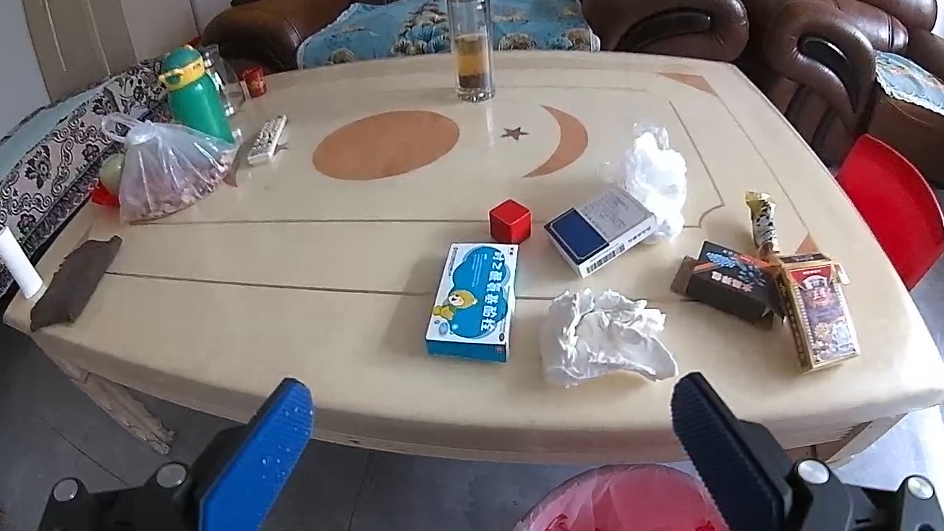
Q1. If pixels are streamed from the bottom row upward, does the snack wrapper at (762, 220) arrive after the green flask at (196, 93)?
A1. no

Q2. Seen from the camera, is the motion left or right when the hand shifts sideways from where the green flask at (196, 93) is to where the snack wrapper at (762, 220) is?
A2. right

